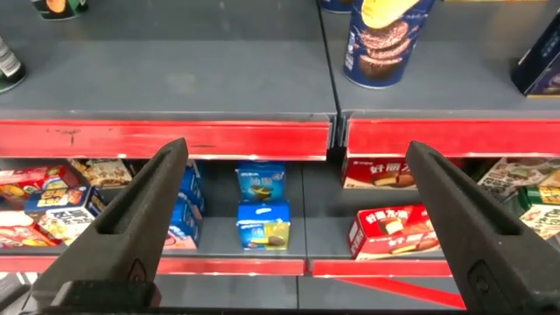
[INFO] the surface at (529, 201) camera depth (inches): 21
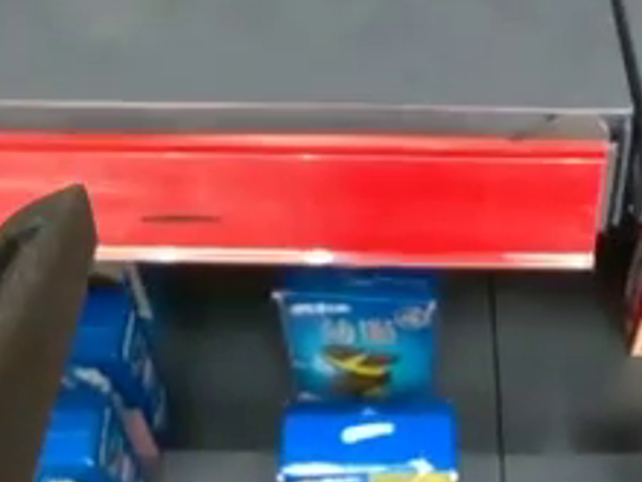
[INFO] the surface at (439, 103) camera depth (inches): 11
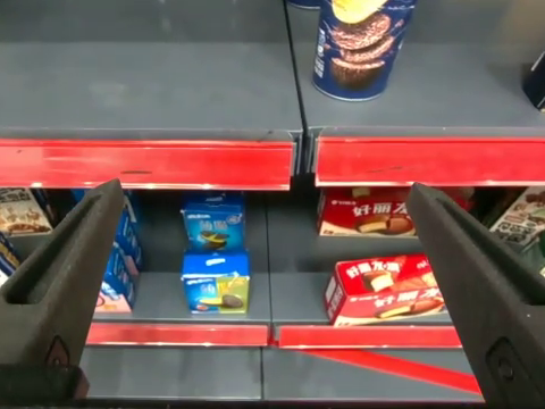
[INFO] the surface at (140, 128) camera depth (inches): 12
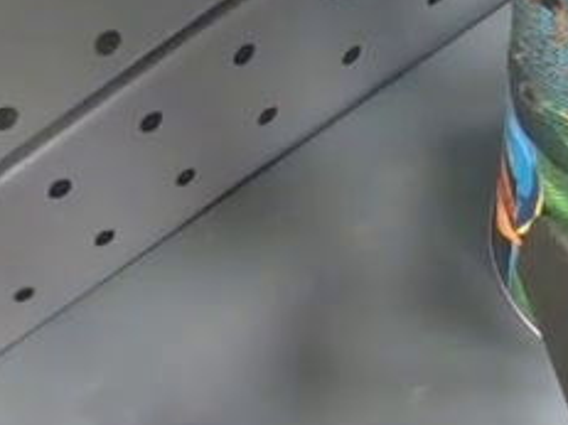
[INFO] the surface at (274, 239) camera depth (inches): 8
